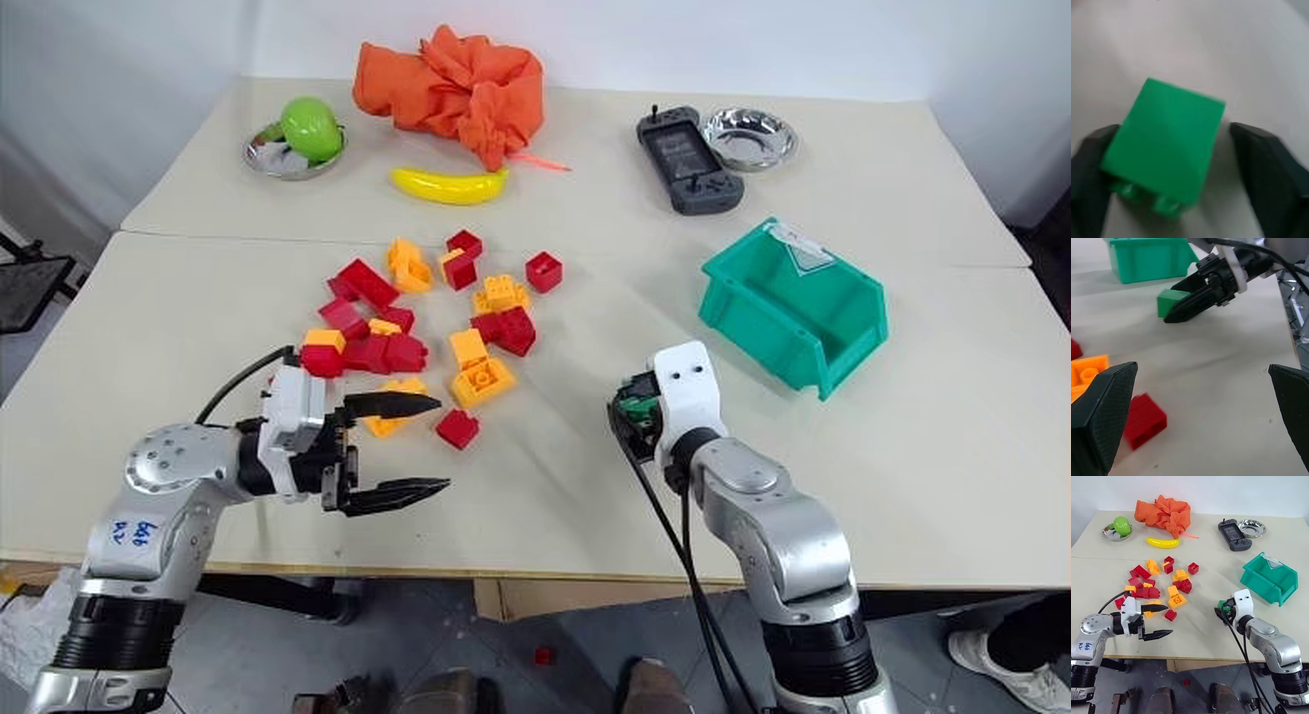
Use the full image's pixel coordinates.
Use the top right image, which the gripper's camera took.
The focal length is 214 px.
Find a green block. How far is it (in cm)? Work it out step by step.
Pixel: (1168, 141)
Edges: (1145, 193), (1183, 89)
Apparent span = √((1183 - 1145)² + (193 - 89)²) = 111 px
Real span ≈ 4.4 cm
Depth = focal length · real span / apparent span = 214 · 4.4 / 111 = 8.5 cm
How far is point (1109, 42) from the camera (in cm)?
13.7
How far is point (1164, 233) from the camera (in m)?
0.082
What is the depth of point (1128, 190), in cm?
7.3
